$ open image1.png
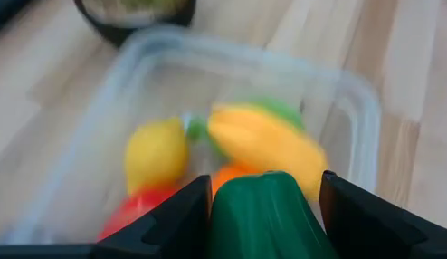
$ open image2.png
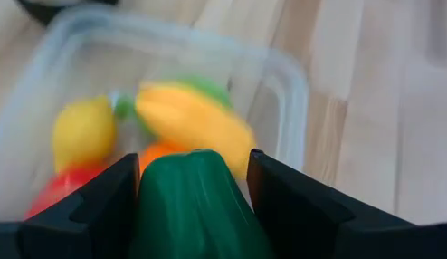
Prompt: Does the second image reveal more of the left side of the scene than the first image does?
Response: no

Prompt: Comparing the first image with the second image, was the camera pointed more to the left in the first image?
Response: yes

